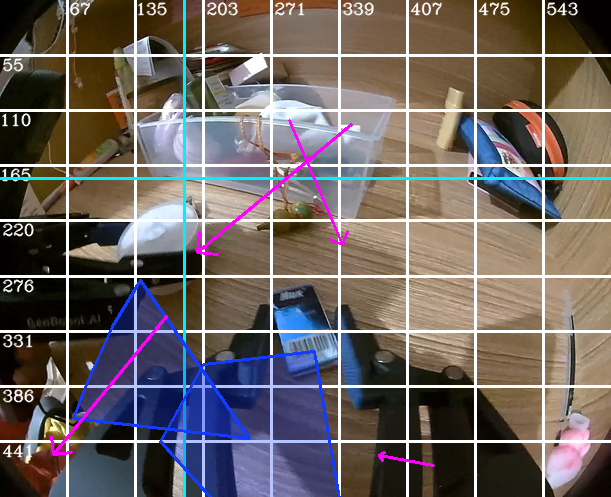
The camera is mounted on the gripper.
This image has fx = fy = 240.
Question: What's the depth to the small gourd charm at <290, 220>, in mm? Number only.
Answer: 168

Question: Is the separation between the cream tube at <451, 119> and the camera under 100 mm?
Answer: no

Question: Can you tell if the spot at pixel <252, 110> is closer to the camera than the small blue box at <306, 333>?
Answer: no

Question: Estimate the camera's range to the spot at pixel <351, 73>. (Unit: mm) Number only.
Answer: 301

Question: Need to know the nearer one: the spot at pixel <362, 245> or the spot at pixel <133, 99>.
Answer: spot at pixel <362, 245>

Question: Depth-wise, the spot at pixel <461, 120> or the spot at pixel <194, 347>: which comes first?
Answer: spot at pixel <194, 347>

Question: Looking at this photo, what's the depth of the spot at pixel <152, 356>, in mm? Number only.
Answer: 110

